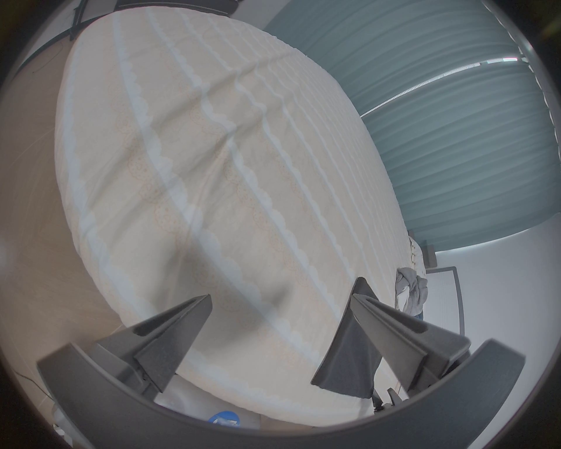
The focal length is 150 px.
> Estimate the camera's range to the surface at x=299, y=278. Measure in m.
about 0.174 m
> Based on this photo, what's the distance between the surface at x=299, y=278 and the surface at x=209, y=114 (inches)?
about 8.5 in
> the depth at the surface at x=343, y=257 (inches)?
about 9.9 in
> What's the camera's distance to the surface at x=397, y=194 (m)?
about 1.318 m
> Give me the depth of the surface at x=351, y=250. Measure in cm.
about 27.6 cm
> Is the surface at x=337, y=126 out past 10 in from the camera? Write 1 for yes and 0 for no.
1
